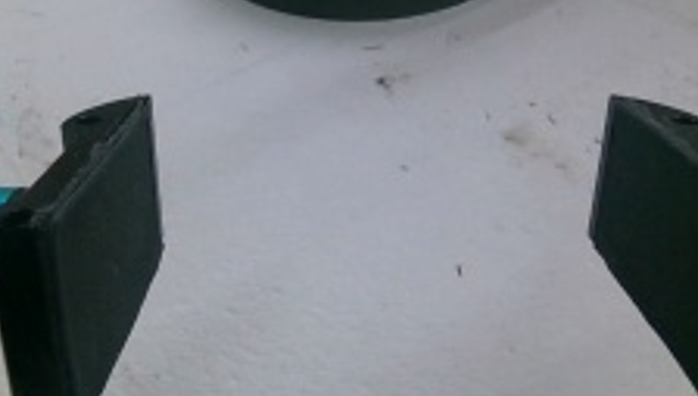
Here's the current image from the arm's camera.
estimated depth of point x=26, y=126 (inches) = 9.1
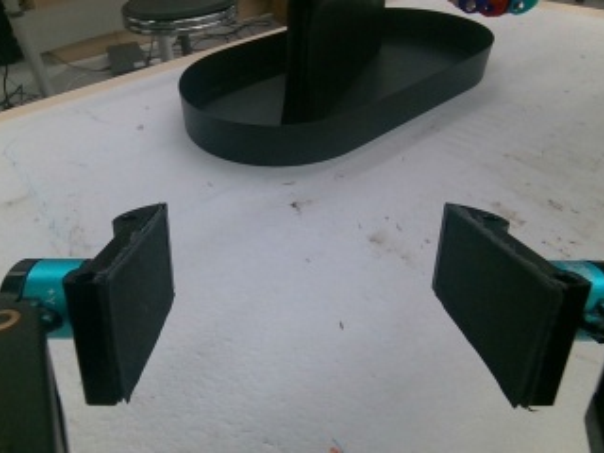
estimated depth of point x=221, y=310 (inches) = 7.3
